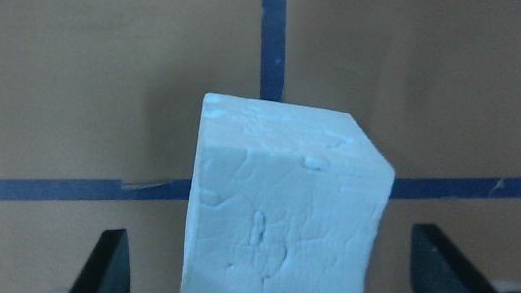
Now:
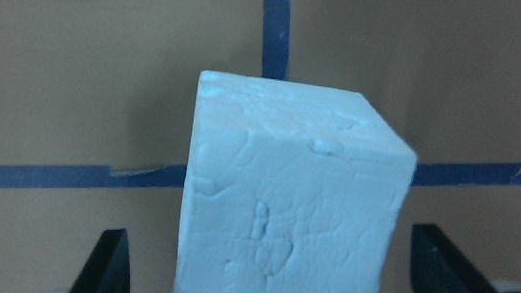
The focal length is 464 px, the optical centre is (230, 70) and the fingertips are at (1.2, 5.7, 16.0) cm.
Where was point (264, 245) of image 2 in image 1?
[261, 250]
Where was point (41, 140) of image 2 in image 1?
[59, 156]
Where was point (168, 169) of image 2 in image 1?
[174, 183]
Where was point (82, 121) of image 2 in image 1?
[96, 138]
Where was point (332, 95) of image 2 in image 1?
[323, 116]
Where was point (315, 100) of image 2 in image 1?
[307, 120]
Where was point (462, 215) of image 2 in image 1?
[445, 226]
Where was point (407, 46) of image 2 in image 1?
[391, 71]
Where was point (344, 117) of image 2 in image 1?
[333, 136]
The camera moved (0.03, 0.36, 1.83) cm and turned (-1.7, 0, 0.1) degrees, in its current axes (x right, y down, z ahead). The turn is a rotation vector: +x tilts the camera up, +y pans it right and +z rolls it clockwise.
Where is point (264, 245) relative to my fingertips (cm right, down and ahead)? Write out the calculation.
Same point in image 1: (261, 250)
Lens distortion: small
Without the rotation = (261, 250) rotated by (1.7, 0, -0.1) degrees = (261, 234)
Disparity in y = 234 - 245 = -11 px
Pixels from centre = 234 - 70 = 164 px
Depth = (focal length * move down - pixels from centre * move ahead) / disparity = (464 * 0.36 - 164 * 1.83) / (-11) = (167.04 - 300.12) / (-11) = -133.08 / (-11) = 12.1 cm
Right of the camera = (x - centre x) * depth / focal length = (264 - 230) * 12.1 / 464 = 0.9 cm
Down from the camera = (y - centre y) * depth / focal length = (245 - 70) * 12.1 / 464 = 4.6 cm
Offset = (right, down, depth) - fingertips = (0.9, 4.6, 12.1) - (1.2, 5.7, 16.0) = (-0.3, -1.1, -3.9) cm
If I closed now, would that point be between the fingertips? maybe
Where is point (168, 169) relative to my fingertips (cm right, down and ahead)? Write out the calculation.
Same point in image 1: (174, 183)
Lens distortion: small
Without the rotation = (174, 183) rotated by (1.7, 0, -0.1) degrees = (175, 169)
Disparity in x = 175 - 168 = 7 px, too small to triangulate
Depth by eye ~ 18.6 cm
Right of the camera = (x - centre x) * depth / focal length = (168 - 230) * 18.6 / 464 = -2.5 cm
Down from the camera = (y - centre y) * depth / focal length = (169 - 70) * 18.6 / 464 = 4.0 cm
Offset = (right, down, depth) - fingertips = (-2.5, 4.0, 18.6) - (1.2, 5.7, 16.0) = (-3.7, -1.7, 2.6) cm
If I closed now, would that point be between the fingertips? no
